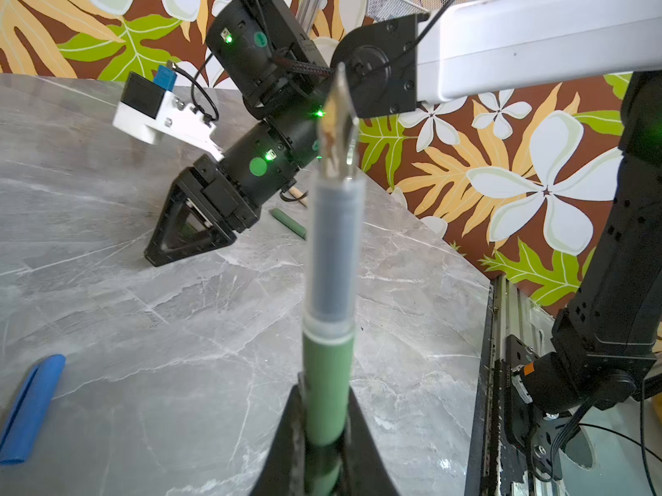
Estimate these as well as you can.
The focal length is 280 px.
**Question:** How wide does the hand have to open to take the blue plastic cap seen at <30, 407>?
**Answer:** Roughly 0.8 inches.

